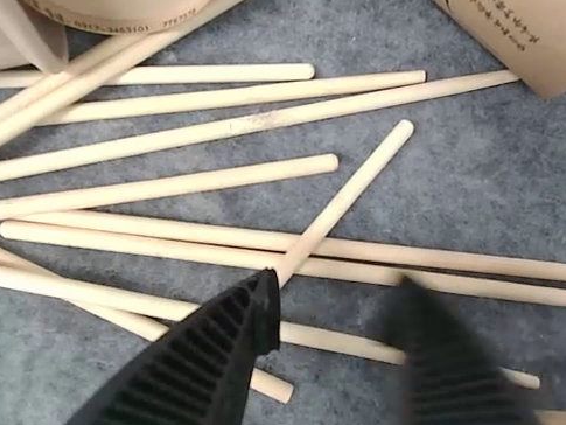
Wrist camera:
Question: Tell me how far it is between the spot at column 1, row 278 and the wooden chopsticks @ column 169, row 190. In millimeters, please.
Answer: 53 millimetres.

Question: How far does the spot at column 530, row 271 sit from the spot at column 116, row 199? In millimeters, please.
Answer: 132 millimetres.

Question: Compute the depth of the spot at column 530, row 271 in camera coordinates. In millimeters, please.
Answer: 169 millimetres.

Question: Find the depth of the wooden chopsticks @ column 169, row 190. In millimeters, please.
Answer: 166 millimetres.

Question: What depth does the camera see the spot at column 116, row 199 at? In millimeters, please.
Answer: 164 millimetres.

